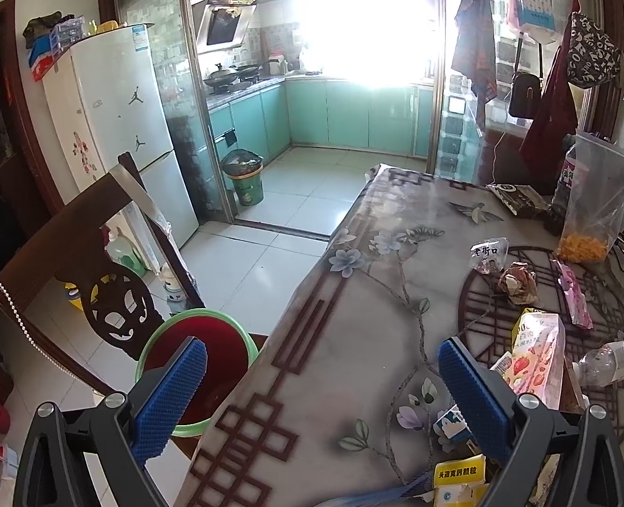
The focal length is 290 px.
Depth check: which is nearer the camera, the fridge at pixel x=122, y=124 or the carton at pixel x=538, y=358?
the carton

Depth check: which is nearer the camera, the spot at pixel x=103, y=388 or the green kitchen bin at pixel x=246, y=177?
the spot at pixel x=103, y=388

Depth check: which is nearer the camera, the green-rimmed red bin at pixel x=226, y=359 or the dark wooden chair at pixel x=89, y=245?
the dark wooden chair

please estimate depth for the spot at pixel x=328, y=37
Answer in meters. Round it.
about 2.41 m

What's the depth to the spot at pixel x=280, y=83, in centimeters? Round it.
about 241 cm

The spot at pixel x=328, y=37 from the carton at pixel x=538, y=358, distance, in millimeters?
about 3248 mm

